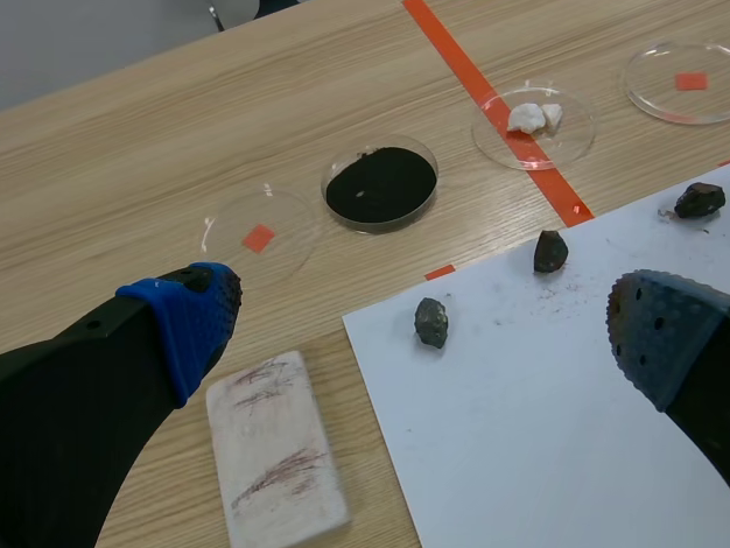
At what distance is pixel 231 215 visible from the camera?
1.178 ft

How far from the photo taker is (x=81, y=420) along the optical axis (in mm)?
71

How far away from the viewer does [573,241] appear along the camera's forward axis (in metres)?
0.296

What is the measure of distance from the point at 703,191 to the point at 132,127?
18.31 inches

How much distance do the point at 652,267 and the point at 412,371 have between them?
0.529ft

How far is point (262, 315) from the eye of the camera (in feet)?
1.011

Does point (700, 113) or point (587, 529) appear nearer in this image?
point (587, 529)

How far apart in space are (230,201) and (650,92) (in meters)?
0.338

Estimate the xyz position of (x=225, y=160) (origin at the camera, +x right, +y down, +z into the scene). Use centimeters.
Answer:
(-11.8, -9.7, 39.3)

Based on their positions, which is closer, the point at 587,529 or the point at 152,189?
the point at 587,529

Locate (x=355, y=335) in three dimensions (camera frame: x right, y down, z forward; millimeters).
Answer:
(-6, 39, 288)

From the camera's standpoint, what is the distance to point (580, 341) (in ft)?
0.862

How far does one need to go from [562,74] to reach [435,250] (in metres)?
0.201

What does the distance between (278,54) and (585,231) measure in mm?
341

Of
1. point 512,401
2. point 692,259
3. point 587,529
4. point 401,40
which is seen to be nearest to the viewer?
point 587,529

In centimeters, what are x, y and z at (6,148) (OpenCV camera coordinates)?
(-35.2, -12.3, 45.3)

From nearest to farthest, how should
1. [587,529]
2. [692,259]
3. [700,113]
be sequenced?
[587,529], [692,259], [700,113]

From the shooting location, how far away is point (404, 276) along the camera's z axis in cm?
30.5

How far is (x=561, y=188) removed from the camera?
32.0cm

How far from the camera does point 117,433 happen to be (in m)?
0.079

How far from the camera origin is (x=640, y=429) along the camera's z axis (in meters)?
0.234

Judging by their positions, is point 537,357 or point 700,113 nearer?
point 537,357

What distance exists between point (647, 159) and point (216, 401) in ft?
1.087
